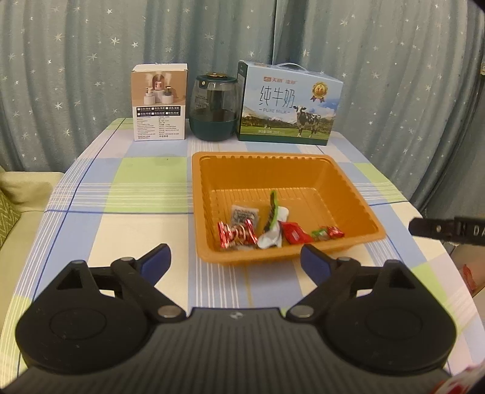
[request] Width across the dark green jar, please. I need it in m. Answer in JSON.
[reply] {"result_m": 0.108}
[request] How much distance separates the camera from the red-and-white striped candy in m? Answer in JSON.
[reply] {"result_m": 0.290}
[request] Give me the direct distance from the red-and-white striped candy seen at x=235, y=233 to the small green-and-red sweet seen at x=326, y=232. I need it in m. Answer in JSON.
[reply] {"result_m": 0.159}
